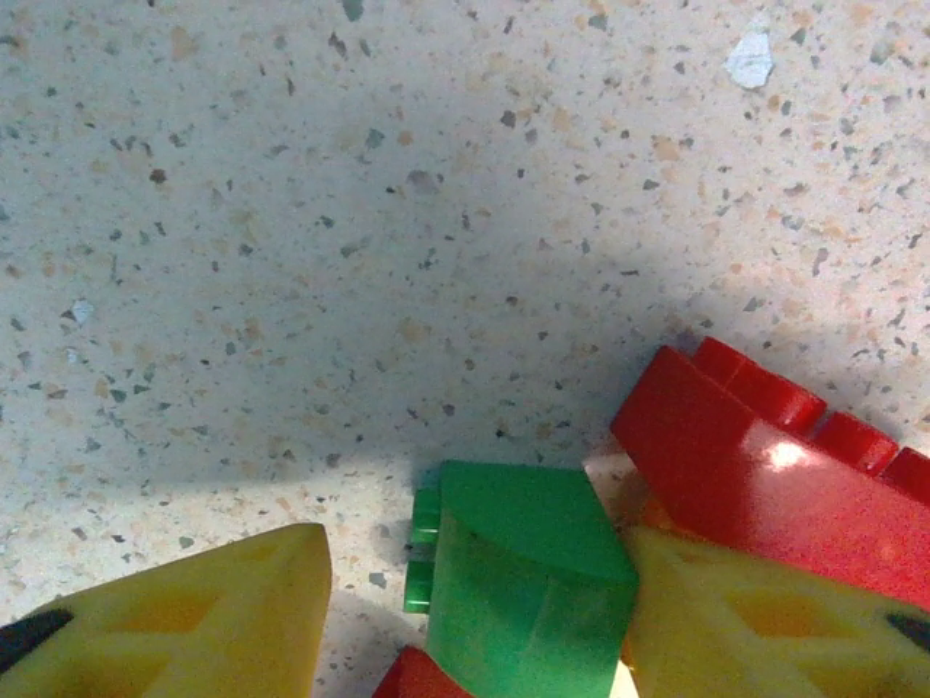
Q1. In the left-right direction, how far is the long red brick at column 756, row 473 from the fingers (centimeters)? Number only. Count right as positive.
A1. 4.2

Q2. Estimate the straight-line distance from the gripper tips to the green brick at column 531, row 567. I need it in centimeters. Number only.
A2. 1.3

